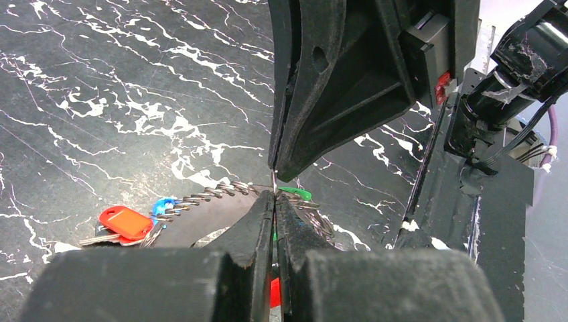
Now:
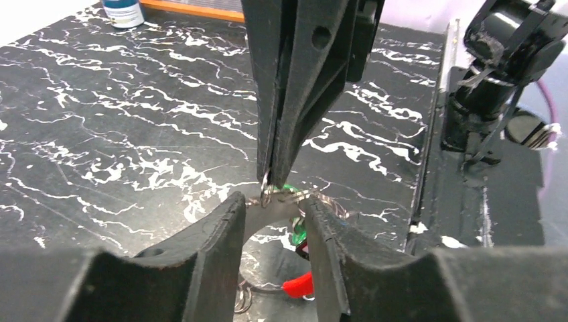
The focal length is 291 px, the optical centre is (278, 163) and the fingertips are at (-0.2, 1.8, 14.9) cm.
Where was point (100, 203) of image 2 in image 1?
[75, 139]
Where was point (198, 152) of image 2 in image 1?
[194, 103]
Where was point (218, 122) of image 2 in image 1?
[220, 74]
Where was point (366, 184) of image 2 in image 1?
[367, 172]
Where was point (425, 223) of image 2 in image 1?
[418, 221]
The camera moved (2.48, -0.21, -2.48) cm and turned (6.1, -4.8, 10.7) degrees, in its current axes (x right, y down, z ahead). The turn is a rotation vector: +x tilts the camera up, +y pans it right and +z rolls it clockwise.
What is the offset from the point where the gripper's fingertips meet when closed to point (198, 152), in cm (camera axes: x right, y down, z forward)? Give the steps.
Same point in image 1: (194, 103)
Lens distortion: small
With the camera's turn undone = (194, 103) rotated by (-6.1, 4.8, -10.7) degrees = (214, 149)
Shift in x = 214 − 198 = 16 px
Pixels from centre = 214 − 278 = -64 px
Depth = (focal length × move right − pixels from centre × move ahead) ÷ shift = (291 × 2.48 − (-64) × (-2.48)) ÷ 16 = (721.68 − 158.72) ÷ 16 = 562.96 ÷ 16 = 35.2 cm
Right of the camera = (x − centre x) × depth ÷ focal length = (198 − 278) × 35.2 ÷ 291 = -9.7 cm
Down from the camera = (y − centre y) × depth ÷ focal length = (152 − 163) × 35.2 ÷ 291 = -1.3 cm
From the fingertips = (right, down, depth) − fingertips = (-9.7, -1.3, 35.2) − (-0.2, 1.8, 14.9) = (-9.5, -3.1, 20.3) cm
Is that point where the fingertips would close? no
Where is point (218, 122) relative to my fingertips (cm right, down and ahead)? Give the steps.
Same point in image 1: (220, 74)
Lens distortion: small
With the camera's turn undone = (220, 74) rotated by (-6.1, 4.8, -10.7) degrees = (234, 117)
Shift in x = 234 − 218 = 16 px
Pixels from centre = 234 − 278 = -44 px
Depth = (focal length × move right − pixels from centre × move ahead) ÷ shift = (291 × 2.48 − (-44) × (-2.48)) ÷ 16 = (721.68 − 109.12) ÷ 16 = 612.56 ÷ 16 = 38.3 cm
Right of the camera = (x − centre x) × depth ÷ focal length = (218 − 278) × 38.3 ÷ 291 = -7.9 cm
Down from the camera = (y − centre y) × depth ÷ focal length = (122 − 163) × 38.3 ÷ 291 = -5.4 cm
From the fingertips = (right, down, depth) − fingertips = (-7.9, -5.4, 38.3) − (-0.2, 1.8, 14.9) = (-7.7, -7.2, 23.4) cm
Is that point where the fingertips would close? no
